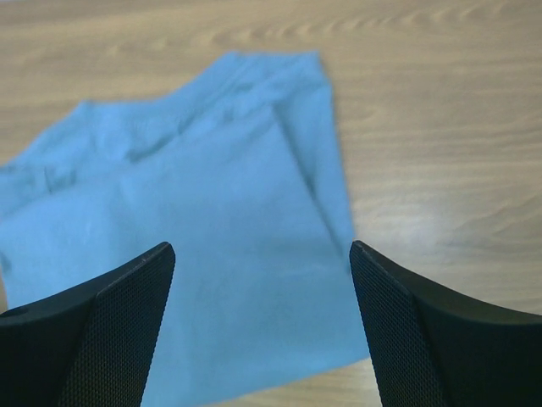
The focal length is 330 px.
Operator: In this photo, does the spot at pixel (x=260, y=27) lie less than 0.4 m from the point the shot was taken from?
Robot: Yes
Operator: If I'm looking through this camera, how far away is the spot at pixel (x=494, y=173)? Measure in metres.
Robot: From the lens, the spot at pixel (x=494, y=173) is about 0.255 m away.
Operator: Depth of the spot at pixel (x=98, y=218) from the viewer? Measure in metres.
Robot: From the viewpoint of this photo, the spot at pixel (x=98, y=218) is 0.257 m away.
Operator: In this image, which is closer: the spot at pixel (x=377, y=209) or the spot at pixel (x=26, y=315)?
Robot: Weighing the spot at pixel (x=377, y=209) against the spot at pixel (x=26, y=315) for camera distance, the nearer is the spot at pixel (x=26, y=315).
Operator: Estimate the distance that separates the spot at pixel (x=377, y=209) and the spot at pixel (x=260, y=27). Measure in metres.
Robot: The spot at pixel (x=377, y=209) and the spot at pixel (x=260, y=27) sit about 0.187 m from each other.
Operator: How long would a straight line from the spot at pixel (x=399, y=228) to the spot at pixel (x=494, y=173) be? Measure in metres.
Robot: The actual distance between the spot at pixel (x=399, y=228) and the spot at pixel (x=494, y=173) is close to 0.084 m.
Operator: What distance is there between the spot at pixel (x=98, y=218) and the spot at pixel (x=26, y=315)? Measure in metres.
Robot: The distance of the spot at pixel (x=98, y=218) from the spot at pixel (x=26, y=315) is about 0.203 m.
